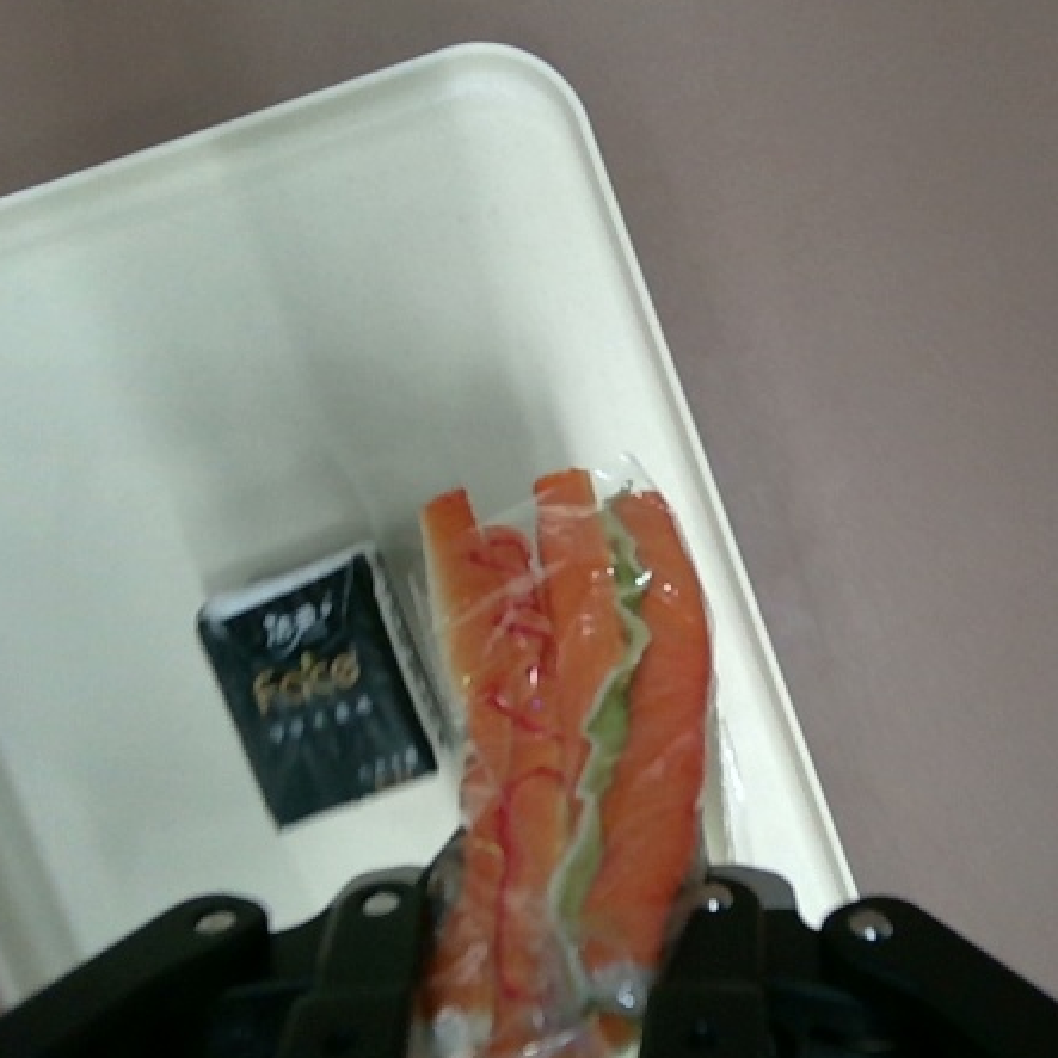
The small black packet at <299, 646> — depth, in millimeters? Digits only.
274
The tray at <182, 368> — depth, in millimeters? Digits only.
295
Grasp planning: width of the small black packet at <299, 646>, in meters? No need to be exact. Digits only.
0.05
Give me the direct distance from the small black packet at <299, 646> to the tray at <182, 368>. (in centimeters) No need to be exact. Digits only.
10
